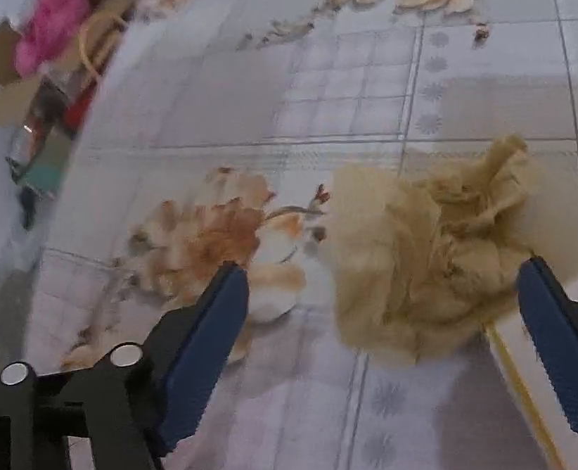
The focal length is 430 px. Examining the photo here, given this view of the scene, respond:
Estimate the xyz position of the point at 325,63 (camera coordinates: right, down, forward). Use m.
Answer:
(0.024, -0.124, 0.294)

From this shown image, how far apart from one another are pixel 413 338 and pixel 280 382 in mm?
71

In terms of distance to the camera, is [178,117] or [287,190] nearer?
[287,190]

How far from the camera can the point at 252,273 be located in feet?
0.794

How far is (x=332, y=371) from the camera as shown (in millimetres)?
200

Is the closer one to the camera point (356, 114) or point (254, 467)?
point (254, 467)

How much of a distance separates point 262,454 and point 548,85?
259 millimetres

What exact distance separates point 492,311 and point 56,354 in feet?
0.954

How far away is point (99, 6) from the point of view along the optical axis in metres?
1.103

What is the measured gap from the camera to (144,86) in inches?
15.15

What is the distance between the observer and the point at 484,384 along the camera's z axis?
169 millimetres

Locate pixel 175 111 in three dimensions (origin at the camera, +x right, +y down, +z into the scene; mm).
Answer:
(-98, -98, 343)

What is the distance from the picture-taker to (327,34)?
0.309 meters

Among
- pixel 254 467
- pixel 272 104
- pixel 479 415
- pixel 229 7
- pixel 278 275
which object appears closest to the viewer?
pixel 479 415

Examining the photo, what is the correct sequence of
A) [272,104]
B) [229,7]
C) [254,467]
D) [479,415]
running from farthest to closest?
1. [229,7]
2. [272,104]
3. [254,467]
4. [479,415]

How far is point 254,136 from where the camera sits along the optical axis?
289 millimetres

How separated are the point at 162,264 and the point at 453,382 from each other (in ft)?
0.616

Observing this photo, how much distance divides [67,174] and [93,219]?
0.083m

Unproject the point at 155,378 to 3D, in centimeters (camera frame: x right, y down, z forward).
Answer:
(-2.8, 3.0, 8.2)

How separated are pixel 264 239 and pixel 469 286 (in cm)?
12.0

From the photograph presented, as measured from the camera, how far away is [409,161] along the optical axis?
0.755ft

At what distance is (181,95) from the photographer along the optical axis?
1.151ft
